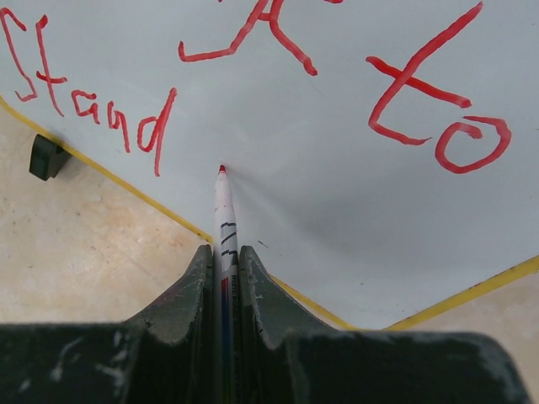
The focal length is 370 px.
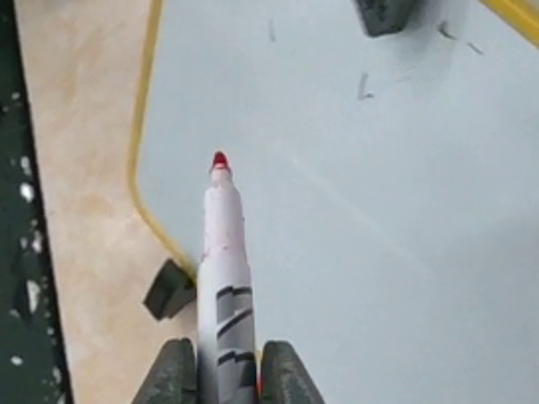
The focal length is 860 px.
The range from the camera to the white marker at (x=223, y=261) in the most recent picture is 15.4 cm.
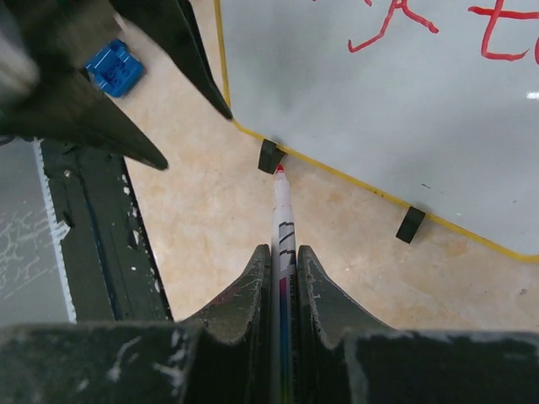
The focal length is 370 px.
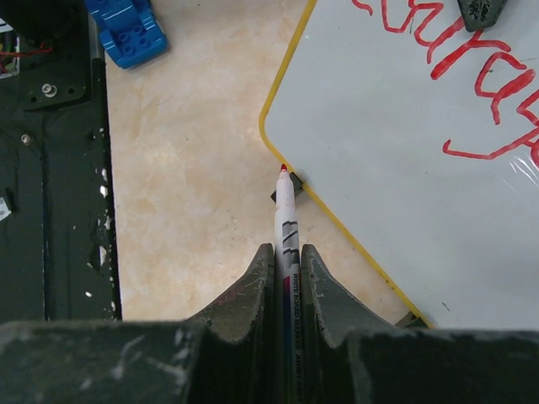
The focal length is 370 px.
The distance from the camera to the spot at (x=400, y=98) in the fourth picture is 20.5 cm.
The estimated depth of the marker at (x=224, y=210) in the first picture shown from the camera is 15.6 cm.
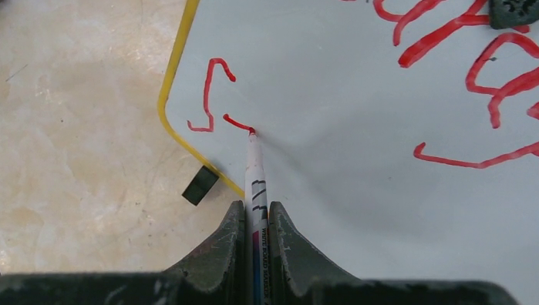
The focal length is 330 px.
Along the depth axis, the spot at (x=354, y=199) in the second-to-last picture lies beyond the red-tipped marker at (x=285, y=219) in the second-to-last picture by 10.5 cm.
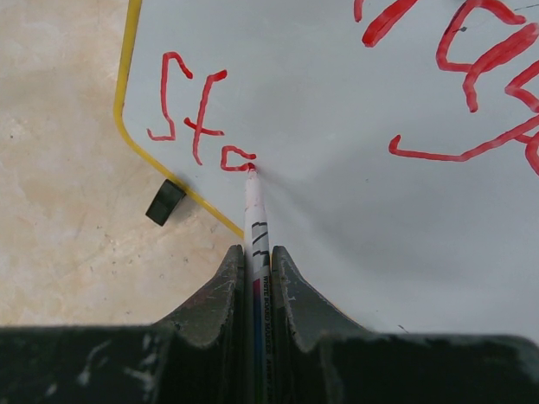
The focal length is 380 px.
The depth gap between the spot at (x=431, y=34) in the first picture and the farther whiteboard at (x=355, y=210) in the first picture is 5.6 cm.
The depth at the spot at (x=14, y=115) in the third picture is 16.7 cm.
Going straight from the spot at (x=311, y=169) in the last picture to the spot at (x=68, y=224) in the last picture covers 17.3 cm.
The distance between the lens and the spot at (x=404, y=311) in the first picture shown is 20.5 cm.
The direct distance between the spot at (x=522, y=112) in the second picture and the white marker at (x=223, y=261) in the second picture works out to 11.0 cm.
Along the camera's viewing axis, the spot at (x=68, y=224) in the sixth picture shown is 24.7 cm out.
